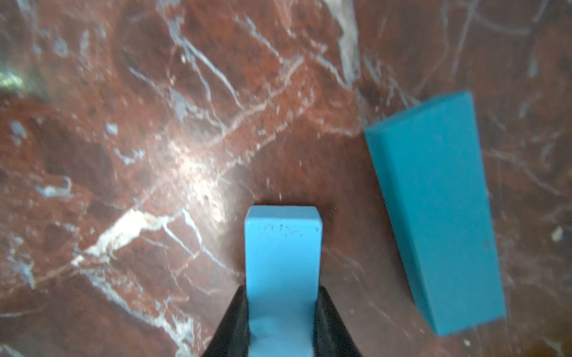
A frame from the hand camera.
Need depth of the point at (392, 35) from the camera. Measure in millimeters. Around 71 millimeters.
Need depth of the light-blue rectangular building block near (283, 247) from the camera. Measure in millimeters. Around 76 millimeters.
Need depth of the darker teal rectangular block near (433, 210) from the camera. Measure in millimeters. Around 71 millimeters.
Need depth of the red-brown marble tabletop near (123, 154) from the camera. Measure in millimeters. Around 83 millimeters.
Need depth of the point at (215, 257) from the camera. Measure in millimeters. Around 95 millimeters.
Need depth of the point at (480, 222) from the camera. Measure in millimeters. Around 72 millimeters.
